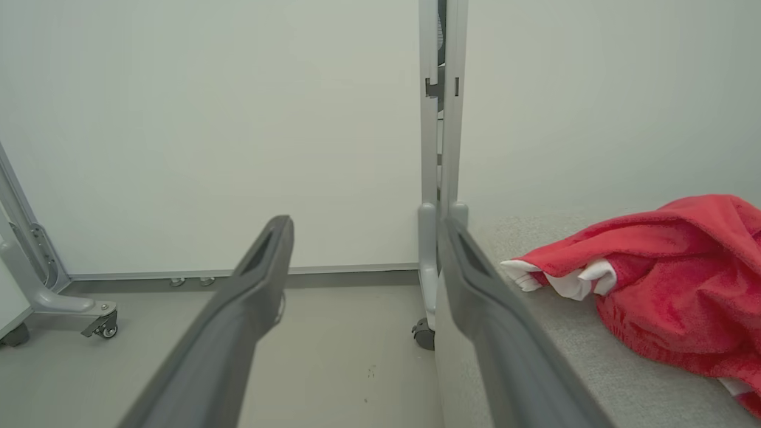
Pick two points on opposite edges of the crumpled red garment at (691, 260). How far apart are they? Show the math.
Real span ≈ 12.6 cm
Edge pixels: (641, 356), (727, 195)
Span in the image = √((727 − 641)² + (356 − 195)²) = 183 px
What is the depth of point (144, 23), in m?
0.677
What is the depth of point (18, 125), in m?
0.777
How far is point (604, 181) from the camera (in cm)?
74.1
